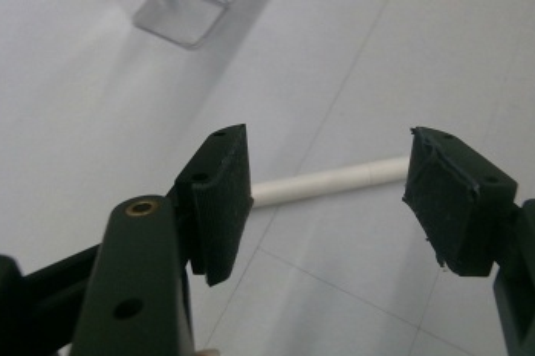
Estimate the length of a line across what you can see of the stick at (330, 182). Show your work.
True size ~ 1.4 cm
Opposite edges: (328, 169), (333, 193)
Size in pixels = sqrt((333 - 328)**2 + (193 - 169)**2) = 25 px
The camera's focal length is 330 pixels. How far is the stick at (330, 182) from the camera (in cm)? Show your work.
Depth = focal length * true size / size in pixels = 330 * 1.4 / 25 = 18.5 cm
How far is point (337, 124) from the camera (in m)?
0.200
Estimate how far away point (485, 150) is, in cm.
19.1
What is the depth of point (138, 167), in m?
0.197
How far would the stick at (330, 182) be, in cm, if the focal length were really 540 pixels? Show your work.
Depth = focal length * true size / size in pixels = 540 * 1.4 / 25 = 30.2 cm
